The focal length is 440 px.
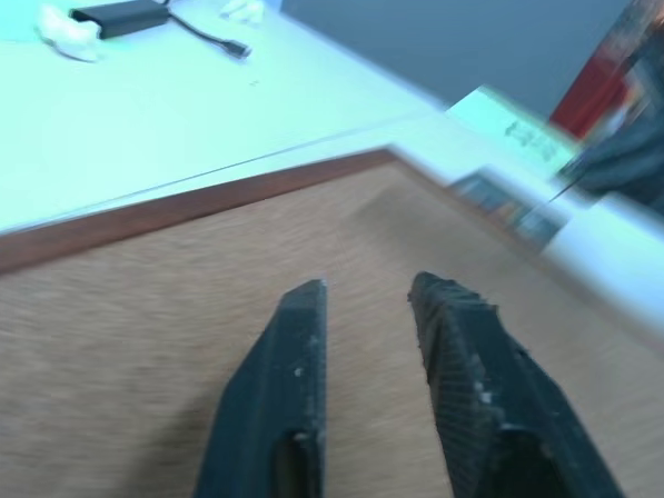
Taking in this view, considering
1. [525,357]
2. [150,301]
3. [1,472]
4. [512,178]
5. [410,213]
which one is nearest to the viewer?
[525,357]

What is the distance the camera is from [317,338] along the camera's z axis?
0.071 meters

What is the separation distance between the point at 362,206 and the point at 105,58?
0.237m

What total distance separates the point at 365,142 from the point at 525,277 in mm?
196

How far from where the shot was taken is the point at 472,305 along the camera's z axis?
0.257 feet

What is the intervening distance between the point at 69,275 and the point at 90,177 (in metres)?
0.085

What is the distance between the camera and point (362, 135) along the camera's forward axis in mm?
418

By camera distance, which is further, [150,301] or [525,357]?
[150,301]

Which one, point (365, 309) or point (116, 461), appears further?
point (365, 309)

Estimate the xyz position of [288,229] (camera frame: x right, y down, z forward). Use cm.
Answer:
(-2.2, -1.0, 22.3)

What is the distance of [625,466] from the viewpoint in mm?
179

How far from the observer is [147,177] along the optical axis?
0.237 m

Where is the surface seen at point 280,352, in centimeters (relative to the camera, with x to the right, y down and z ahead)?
(-0.8, 1.6, 6.8)

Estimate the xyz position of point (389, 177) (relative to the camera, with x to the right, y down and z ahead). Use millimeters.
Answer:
(44, -54, 329)

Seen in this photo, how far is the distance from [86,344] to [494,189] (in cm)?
38.1

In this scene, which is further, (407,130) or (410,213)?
(407,130)

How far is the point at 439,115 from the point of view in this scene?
607 mm

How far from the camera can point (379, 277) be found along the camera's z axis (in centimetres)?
22.0

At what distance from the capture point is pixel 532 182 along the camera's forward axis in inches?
19.26

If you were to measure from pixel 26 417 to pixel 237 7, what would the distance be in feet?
1.851

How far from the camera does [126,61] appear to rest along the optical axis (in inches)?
13.60

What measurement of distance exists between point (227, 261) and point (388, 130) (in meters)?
0.316

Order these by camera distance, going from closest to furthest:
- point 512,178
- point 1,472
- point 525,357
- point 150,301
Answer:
point 525,357
point 1,472
point 150,301
point 512,178
